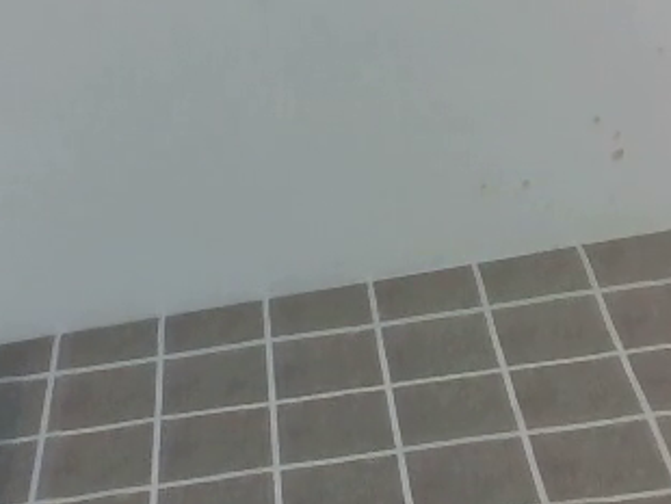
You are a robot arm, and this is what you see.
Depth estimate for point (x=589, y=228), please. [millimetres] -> Around 653mm.
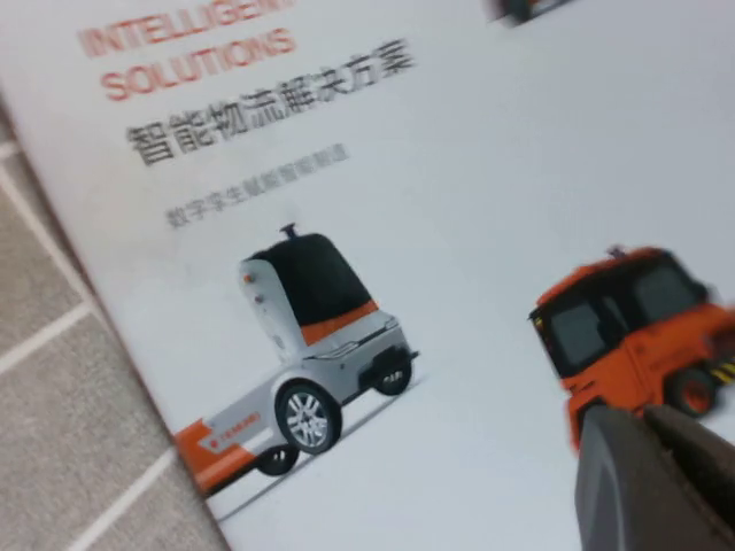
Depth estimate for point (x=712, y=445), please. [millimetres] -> Around 96mm.
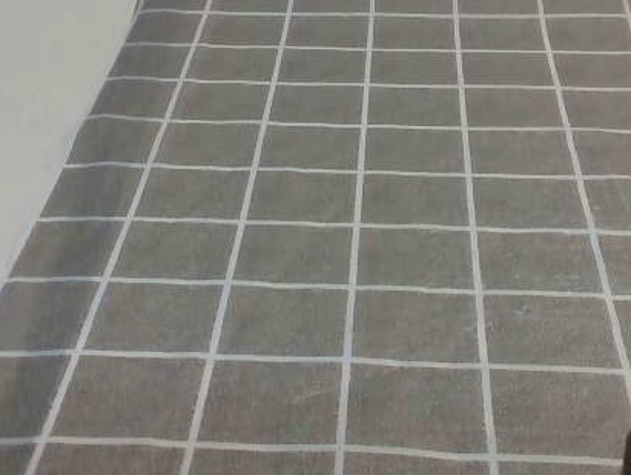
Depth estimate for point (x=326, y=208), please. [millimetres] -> Around 425mm.
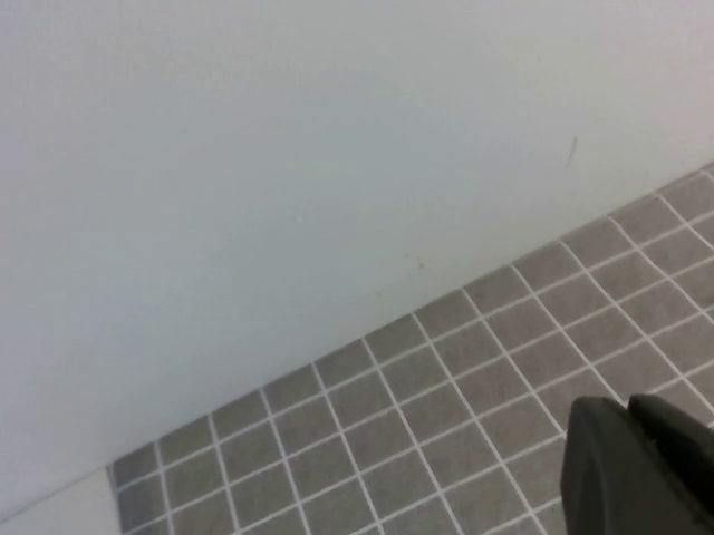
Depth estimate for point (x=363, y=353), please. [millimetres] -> Around 625mm.
